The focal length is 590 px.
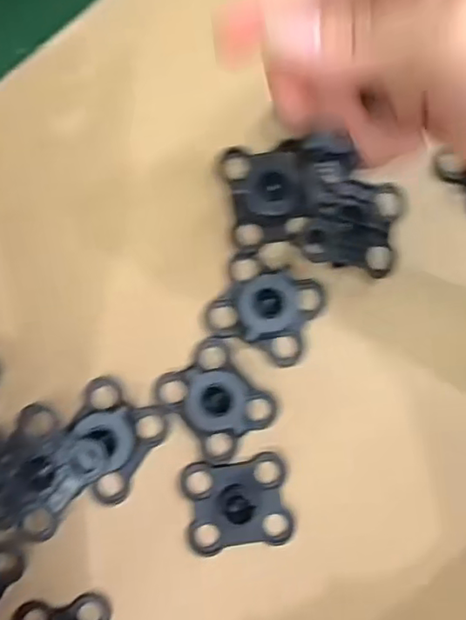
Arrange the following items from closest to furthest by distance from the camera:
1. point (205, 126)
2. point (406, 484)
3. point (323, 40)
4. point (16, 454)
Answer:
point (323, 40) < point (16, 454) < point (406, 484) < point (205, 126)

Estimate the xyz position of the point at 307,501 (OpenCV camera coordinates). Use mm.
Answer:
(43, 109, 321)

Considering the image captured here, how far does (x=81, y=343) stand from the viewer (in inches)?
13.20

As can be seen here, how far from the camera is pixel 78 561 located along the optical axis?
308mm

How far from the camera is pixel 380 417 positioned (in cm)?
33.3

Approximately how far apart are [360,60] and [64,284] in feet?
0.686

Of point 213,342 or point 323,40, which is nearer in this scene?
point 323,40

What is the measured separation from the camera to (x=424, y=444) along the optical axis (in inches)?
12.99

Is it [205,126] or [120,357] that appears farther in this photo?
[205,126]

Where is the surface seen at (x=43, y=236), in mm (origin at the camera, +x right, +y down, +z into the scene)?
(-108, -40, 348)

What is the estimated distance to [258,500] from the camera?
0.315 meters

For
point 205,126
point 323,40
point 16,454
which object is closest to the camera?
point 323,40

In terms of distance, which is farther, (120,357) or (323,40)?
(120,357)

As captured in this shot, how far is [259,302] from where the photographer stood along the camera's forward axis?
319 mm

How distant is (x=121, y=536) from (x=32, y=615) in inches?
2.59

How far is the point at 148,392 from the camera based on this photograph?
32.6cm

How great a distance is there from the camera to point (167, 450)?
31.9 cm

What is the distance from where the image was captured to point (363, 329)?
339mm

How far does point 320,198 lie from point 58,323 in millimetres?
160

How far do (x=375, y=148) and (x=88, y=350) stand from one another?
0.614 feet

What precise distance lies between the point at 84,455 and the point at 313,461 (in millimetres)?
126

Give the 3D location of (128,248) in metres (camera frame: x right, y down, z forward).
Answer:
(-0.061, -0.034, 0.356)

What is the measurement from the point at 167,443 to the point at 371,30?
0.216m
